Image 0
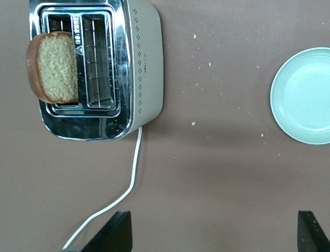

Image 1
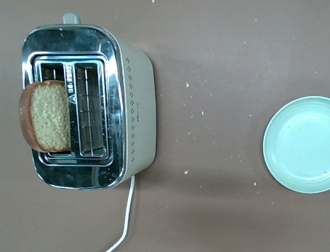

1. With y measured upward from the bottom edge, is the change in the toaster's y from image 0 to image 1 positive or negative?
Negative
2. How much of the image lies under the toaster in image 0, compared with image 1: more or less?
More
